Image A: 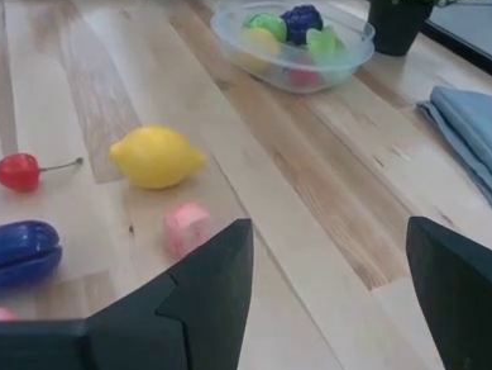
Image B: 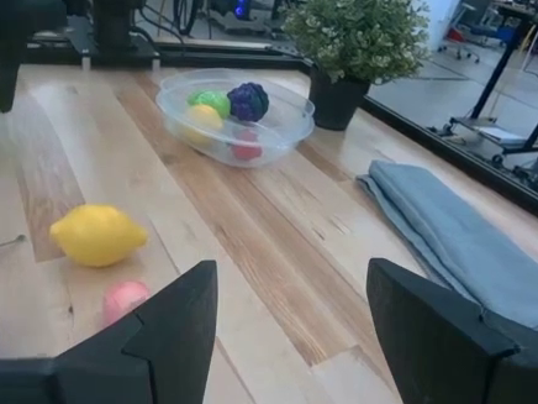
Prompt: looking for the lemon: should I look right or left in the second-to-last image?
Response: left

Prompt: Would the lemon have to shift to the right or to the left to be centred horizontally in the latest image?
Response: right

